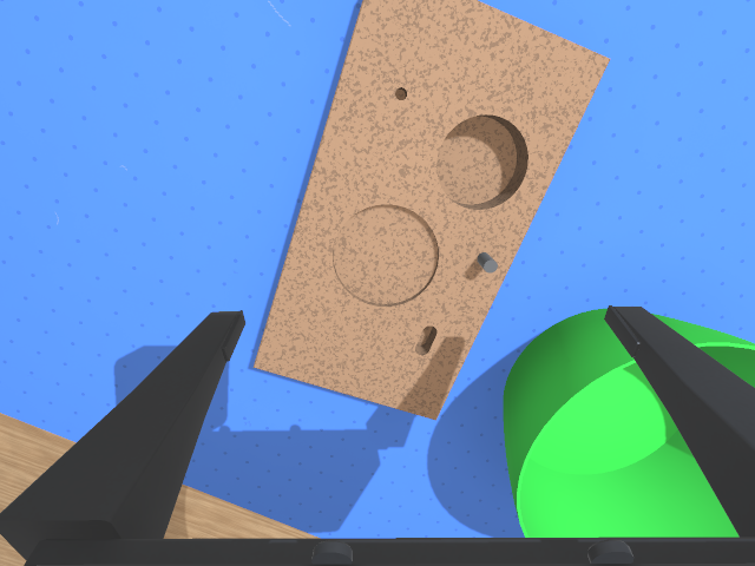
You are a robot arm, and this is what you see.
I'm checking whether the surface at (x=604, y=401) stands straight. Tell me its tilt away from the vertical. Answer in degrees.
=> 90°
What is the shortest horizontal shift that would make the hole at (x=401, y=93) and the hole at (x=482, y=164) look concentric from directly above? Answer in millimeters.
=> 40 mm
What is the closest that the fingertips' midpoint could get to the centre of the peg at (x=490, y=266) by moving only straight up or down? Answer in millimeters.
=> 33 mm
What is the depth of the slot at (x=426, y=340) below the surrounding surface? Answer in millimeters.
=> 10 mm
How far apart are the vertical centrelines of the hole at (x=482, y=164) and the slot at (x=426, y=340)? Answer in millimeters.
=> 77 mm
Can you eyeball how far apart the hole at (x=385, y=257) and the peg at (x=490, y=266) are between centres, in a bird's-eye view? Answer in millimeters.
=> 40 mm
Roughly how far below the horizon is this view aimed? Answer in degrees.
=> 70°
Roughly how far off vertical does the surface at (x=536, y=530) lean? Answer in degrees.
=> 8°
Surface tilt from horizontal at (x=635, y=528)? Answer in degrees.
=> 78°
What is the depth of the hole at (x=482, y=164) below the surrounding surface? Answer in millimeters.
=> 13 mm
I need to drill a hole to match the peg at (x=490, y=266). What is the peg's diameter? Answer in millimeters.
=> 5 mm
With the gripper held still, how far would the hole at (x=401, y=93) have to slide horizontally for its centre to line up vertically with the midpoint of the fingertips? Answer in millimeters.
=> 58 mm
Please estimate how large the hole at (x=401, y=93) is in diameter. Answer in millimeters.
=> 4 mm
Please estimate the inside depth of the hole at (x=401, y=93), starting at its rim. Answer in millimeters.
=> 7 mm
